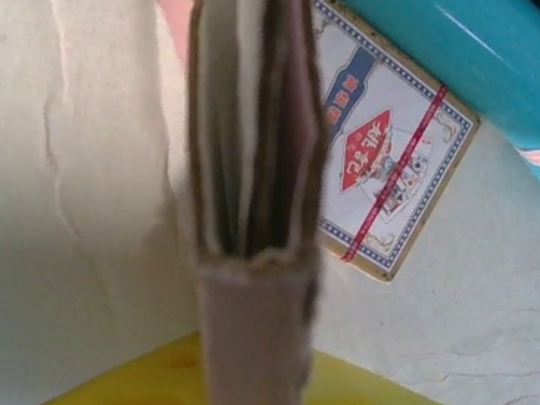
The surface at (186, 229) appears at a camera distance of 0.16 m.
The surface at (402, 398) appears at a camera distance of 0.07 m.
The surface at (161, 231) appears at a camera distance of 0.16 m.
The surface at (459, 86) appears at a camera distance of 0.17 m.
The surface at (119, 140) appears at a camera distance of 0.15 m.
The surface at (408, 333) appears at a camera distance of 0.21 m.
